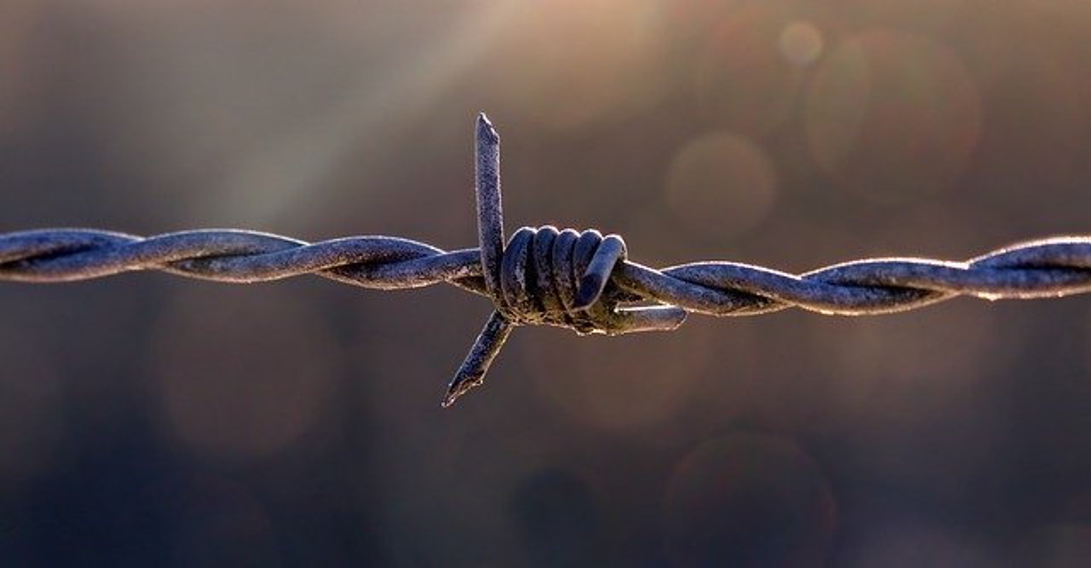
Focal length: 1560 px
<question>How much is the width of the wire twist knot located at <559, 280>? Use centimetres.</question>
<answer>Approximately 1.2 centimetres</answer>
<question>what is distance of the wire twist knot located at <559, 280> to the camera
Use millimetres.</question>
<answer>Approximately 154 millimetres</answer>
